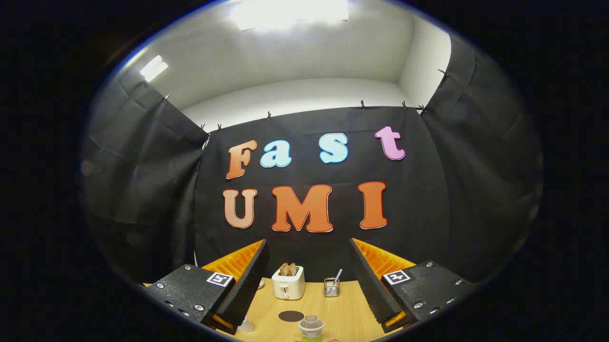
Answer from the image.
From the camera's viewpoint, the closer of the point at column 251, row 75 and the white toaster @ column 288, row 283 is the white toaster @ column 288, row 283.
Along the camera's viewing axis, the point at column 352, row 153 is 0.88 metres out.
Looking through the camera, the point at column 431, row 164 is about 0.76 metres away.
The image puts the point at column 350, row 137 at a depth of 0.93 metres.
